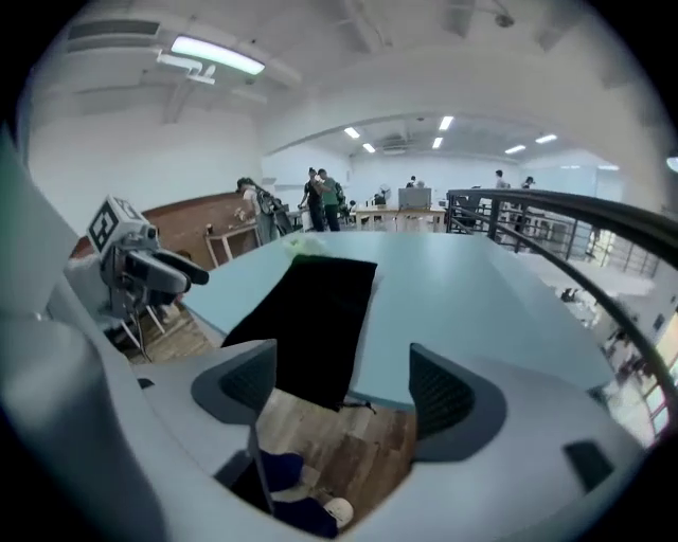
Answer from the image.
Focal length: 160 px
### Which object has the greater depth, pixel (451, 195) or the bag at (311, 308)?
pixel (451, 195)

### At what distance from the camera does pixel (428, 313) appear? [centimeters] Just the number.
26.3

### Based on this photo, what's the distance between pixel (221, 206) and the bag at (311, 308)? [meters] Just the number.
3.371

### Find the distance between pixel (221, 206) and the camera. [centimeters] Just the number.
251.3

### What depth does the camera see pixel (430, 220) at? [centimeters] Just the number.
481.8

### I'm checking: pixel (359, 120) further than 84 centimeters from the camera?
yes

